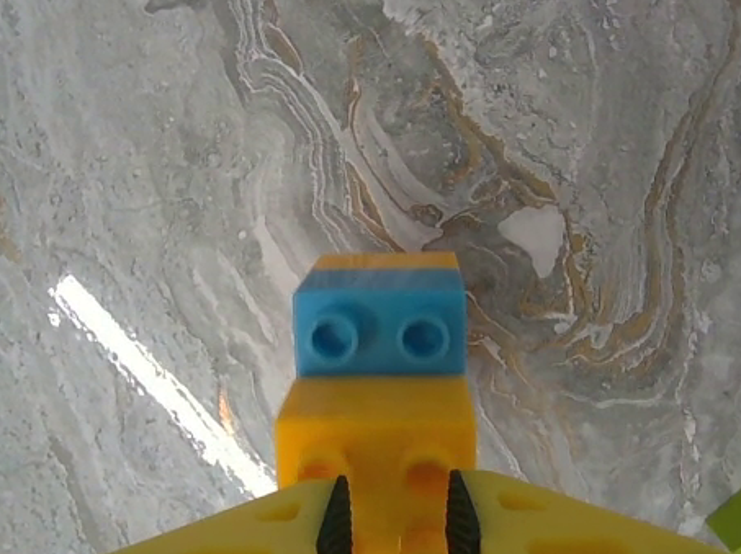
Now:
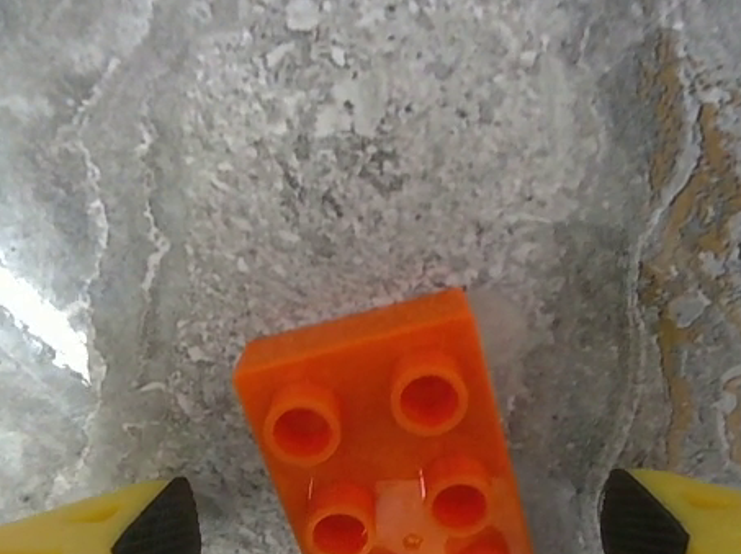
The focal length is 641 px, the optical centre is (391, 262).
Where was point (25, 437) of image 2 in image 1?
[731, 358]
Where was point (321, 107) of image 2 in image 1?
out of view
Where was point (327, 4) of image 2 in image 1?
out of view
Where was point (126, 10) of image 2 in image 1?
out of view
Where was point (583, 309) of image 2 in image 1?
out of view
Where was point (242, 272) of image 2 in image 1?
out of view
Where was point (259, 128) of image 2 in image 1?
out of view
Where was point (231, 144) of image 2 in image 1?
out of view
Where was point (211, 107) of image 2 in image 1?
out of view
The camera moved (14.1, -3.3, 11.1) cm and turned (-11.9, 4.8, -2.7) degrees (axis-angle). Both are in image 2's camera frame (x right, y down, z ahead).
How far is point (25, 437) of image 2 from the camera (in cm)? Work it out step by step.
Match in image 1: (731, 358)
Lens distortion: small
Without the rotation = (731, 358) rotated by (11.9, -4.8, 2.7) degrees = (660, 237)
Parallax in x = 660 - 25 = 635 px
Pixels from centre = 660 - 391 = 269 px
Depth = (focal length * move right - pixels from centre * move ahead) / parallax = (641 * 14.1 - 269 * 11.1) / 635 = (9038.1 - 2985.9) / 635 = 6052.2 / 635 = 9.5 cm
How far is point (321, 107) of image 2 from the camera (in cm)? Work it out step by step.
Match in image 1: out of view, so can't triangulate
Estimated depth: about 8.0 cm
